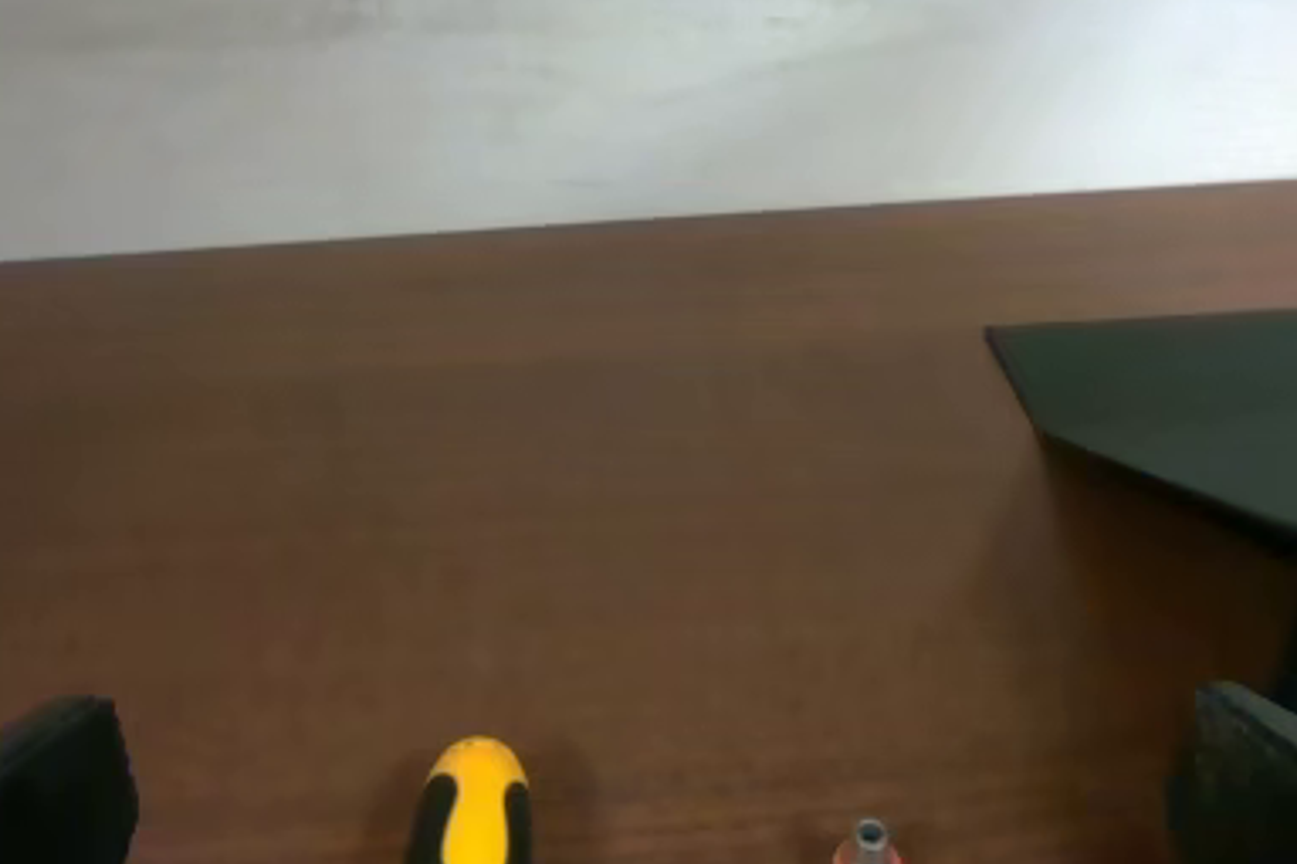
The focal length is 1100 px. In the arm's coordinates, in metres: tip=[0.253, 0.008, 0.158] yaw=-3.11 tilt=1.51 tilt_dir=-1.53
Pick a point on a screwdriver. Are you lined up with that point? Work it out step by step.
Screwdriver: pixel (469, 852)
Going straight down, the gripper lands: below the picture
Gap right in the picture ≈ -0.050 m
Gap up in the picture ≈ 0.093 m
Picture right, in the arm's axes = (cos(yaw), sin(yaw)) = (cos(-3.11), sin(-3.11)) = (-1.000, -0.032)
Picture up, in the arm's axes = (-sin(yaw), cos(yaw)) = (0.032, -1.000)
Move = gap right · picture right + gap up · picture up = -0.050 · (-1.000, -0.032) + 0.093 · (0.032, -1.000) = (0.053, -0.091) m
Target = tip + move = (0.253, 0.008) + (0.053, -0.091) = (0.306, -0.083) m
Distance to move = √(0.053² + (-0.091)²) = 0.105 m
Lined up (within 0.02 m)? 0.105 ≥ 0.02, so no
